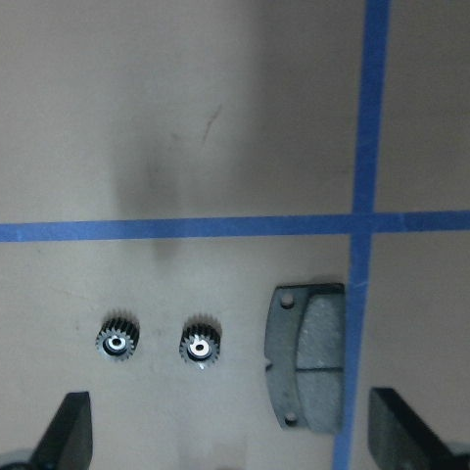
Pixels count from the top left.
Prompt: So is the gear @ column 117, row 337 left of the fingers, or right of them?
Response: Left.

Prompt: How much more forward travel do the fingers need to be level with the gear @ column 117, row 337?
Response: 7.6 centimeters.

